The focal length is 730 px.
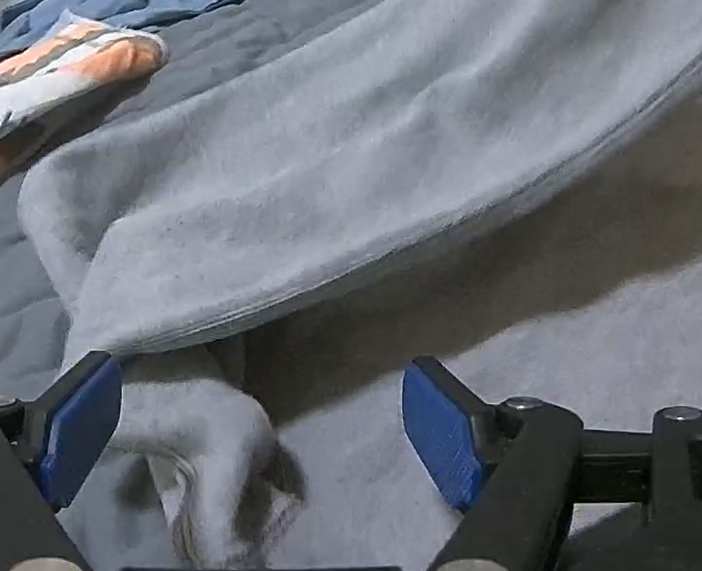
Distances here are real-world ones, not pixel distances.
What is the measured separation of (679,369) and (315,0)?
0.46m

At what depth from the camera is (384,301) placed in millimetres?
248

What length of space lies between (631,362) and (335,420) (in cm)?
8.8

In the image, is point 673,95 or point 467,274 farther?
point 467,274

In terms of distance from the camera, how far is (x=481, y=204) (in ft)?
0.62

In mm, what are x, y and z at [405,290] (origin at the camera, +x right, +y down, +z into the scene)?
(19, 2, 249)

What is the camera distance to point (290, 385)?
23.0cm

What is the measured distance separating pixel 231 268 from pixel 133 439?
0.05 meters

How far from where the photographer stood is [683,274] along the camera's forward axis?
0.22 meters

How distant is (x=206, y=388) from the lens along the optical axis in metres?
0.19

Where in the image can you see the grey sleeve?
[435, 95]

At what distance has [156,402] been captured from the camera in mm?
185

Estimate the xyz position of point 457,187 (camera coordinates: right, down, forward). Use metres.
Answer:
(0.029, -0.026, 0.195)

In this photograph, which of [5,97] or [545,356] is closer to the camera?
[545,356]

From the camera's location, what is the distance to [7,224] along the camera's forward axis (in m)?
0.38

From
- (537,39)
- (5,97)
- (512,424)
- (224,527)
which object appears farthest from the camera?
(5,97)

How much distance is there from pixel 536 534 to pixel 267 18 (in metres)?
0.54

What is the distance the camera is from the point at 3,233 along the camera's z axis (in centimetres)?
37.1
